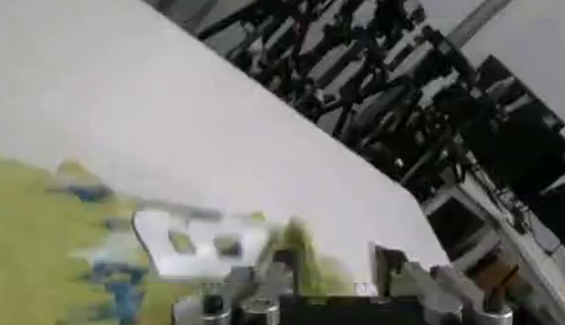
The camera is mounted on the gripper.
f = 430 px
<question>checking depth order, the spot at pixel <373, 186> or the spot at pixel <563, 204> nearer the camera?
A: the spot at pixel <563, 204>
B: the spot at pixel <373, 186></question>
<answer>B: the spot at pixel <373, 186></answer>
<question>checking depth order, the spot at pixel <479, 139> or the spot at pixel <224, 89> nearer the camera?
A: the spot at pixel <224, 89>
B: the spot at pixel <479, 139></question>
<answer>A: the spot at pixel <224, 89></answer>
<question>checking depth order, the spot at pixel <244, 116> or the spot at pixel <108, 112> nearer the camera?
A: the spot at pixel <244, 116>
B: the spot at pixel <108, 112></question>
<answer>B: the spot at pixel <108, 112></answer>
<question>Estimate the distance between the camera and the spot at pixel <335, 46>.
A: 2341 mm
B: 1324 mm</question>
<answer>B: 1324 mm</answer>
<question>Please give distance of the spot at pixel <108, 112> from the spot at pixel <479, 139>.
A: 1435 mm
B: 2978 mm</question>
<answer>A: 1435 mm</answer>
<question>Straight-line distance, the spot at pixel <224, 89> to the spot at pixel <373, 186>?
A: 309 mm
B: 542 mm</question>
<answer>A: 309 mm</answer>
